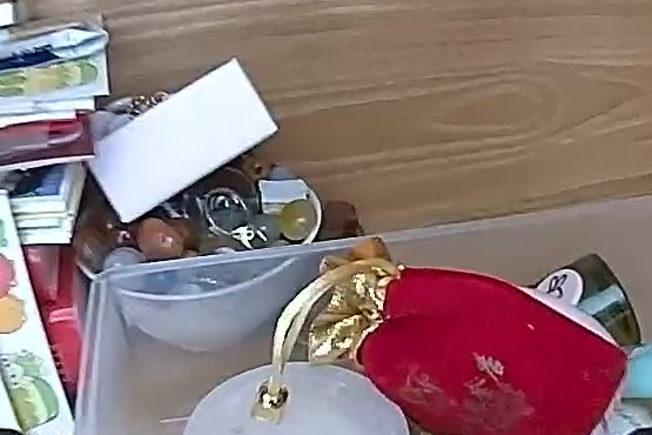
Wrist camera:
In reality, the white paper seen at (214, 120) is 1.3 inches wide.
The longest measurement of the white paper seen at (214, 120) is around 2.8 inches.
